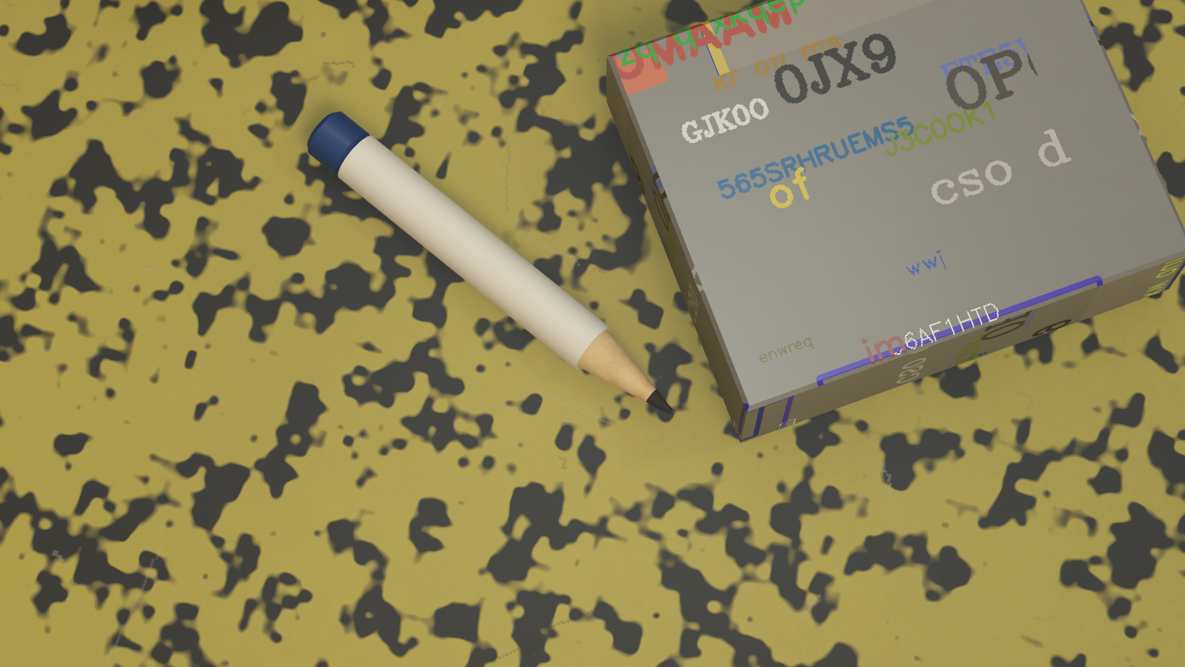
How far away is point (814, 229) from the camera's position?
0.509 meters

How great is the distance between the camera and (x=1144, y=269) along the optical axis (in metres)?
0.507

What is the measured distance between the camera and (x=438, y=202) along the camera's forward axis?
1.730 feet

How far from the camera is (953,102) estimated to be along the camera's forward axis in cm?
51.5

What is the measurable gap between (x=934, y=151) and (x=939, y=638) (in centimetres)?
9.1

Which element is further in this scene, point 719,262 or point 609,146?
point 609,146

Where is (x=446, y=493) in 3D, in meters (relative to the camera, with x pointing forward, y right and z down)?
(0.522, -0.028, 0.030)

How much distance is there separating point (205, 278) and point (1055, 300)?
0.534ft

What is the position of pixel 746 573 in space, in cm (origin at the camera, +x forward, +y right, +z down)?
(51.8, 2.9, 4.5)

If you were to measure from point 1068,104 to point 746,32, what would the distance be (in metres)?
0.062

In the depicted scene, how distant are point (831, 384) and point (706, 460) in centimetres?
3.3

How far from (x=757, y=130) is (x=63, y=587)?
156 millimetres

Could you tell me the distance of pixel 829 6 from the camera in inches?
20.50

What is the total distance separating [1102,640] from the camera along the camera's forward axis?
51.4 cm

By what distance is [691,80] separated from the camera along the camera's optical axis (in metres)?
0.517

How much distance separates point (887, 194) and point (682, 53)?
47mm

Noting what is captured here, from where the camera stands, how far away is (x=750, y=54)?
1.700 feet

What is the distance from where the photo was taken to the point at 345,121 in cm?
53.3

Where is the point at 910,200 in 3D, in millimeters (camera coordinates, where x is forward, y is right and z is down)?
(510, 59, -25)
